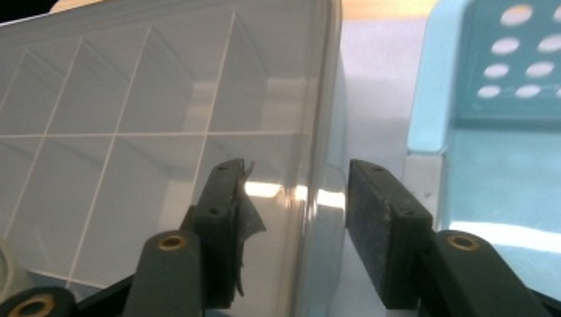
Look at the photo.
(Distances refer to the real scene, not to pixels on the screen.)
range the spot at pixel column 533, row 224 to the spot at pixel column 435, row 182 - 92 mm
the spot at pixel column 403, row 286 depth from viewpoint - 74 mm
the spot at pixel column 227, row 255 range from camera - 73 mm
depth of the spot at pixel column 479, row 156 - 172 mm
